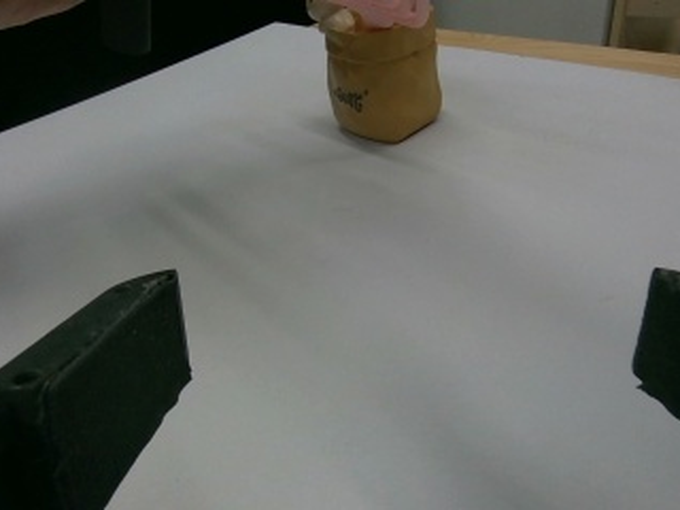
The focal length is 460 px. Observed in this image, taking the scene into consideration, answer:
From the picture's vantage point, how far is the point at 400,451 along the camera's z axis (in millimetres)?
158

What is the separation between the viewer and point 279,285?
0.783 feet

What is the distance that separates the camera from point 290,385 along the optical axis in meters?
0.190

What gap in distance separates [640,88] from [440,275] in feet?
0.752

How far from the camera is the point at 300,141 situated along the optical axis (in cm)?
36.3

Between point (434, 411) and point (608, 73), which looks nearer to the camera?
point (434, 411)

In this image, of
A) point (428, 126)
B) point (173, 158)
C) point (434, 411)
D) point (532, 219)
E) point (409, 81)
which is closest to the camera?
point (434, 411)

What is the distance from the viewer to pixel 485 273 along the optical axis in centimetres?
21.3

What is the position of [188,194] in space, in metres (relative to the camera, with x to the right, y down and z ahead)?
(-0.107, -0.043, 0.335)

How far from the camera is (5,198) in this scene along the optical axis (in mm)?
395

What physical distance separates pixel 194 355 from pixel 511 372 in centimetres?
13.8

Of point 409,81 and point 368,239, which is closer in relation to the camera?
point 368,239

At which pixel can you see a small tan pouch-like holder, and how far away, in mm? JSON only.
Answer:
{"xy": [385, 81], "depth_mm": 300}

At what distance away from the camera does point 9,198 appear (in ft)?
1.291

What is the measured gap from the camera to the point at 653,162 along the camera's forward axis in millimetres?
247

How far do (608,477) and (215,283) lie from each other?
19.5 cm

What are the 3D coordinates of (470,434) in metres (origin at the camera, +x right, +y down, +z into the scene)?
(0.045, 0.062, 0.157)

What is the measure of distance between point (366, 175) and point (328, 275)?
0.306 feet
